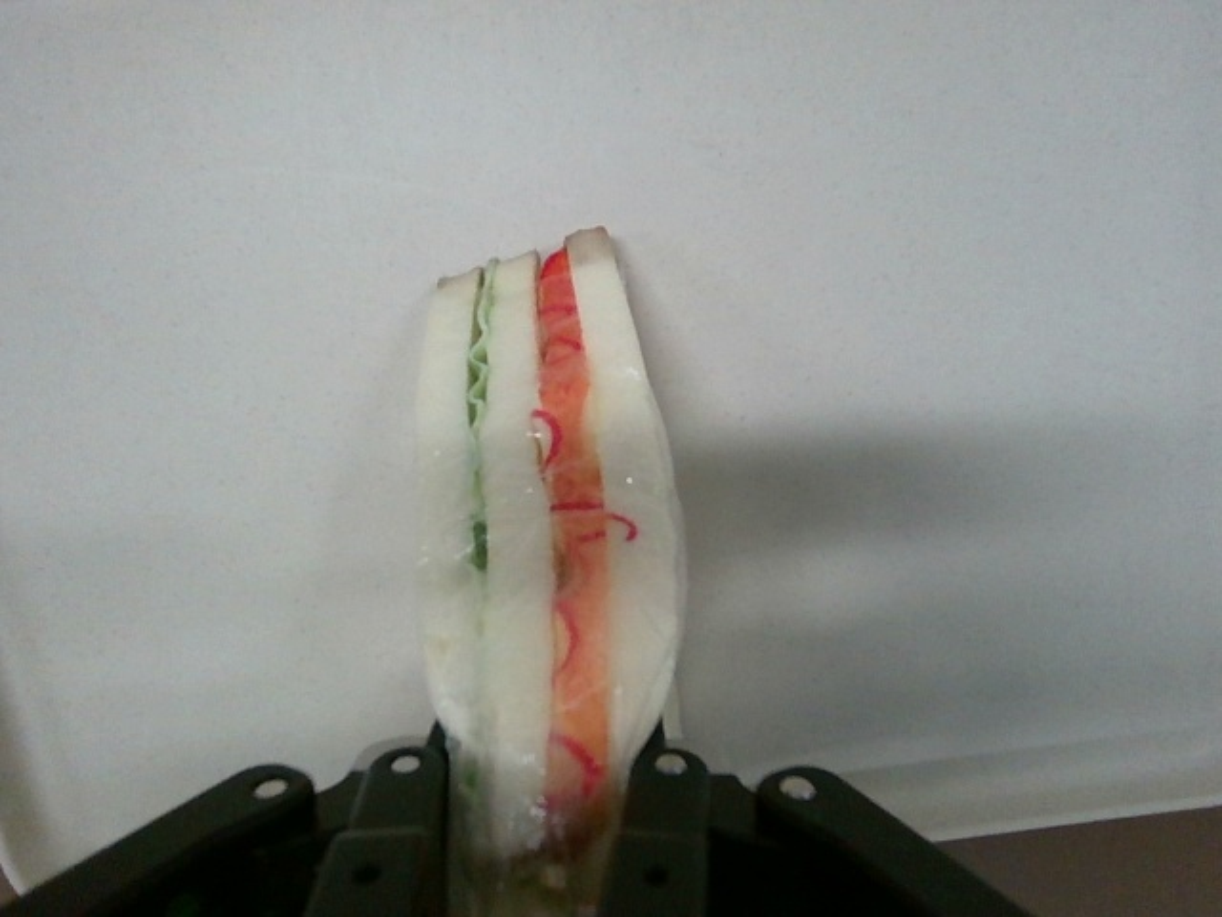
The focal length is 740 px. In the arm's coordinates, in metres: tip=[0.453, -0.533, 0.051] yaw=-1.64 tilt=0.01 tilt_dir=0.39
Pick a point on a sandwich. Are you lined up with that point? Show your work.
Sandwich: pixel (545, 554)
Going straight down, the gripper lands at: (561, 705)
Error right in the image ≈ 0.000 m
Error up in the image ≈ 0.041 m
Image right, in the arm's axes = (cos(yaw), sin(yaw)) = (cos(-1.64), sin(-1.64)) = (-0.069, -0.998)
Image up, in the arm's axes = (-sin(yaw), cos(yaw)) = (0.998, -0.069)
Move = error right * image right + error up * image up = 0.000 * (-0.069, -0.998) + 0.041 * (0.998, -0.069) = (0.041, -0.003) m
Goal = tip + move = (0.453, -0.533) + (0.041, -0.003) = (0.494, -0.536) m
Length of the move = sqrt(0.041^2 + (-0.003)^2) = 0.041 m
Lined up (within 0.02 m)? 0.041 >= 0.02, so no
